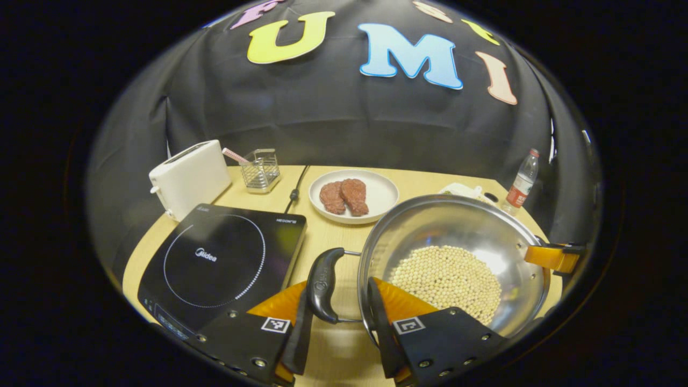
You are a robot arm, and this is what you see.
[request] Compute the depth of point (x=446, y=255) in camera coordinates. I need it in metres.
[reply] Somewhere near 0.216 metres.
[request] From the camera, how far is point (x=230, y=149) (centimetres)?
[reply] Approximately 58.5 centimetres.
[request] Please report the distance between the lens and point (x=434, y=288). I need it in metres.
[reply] The camera is 0.167 metres from point (x=434, y=288).
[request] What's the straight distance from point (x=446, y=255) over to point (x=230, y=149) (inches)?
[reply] My estimate is 31.9 inches.
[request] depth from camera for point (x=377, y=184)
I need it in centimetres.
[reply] I'd say 45.6 centimetres.
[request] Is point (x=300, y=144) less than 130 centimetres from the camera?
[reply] Yes.
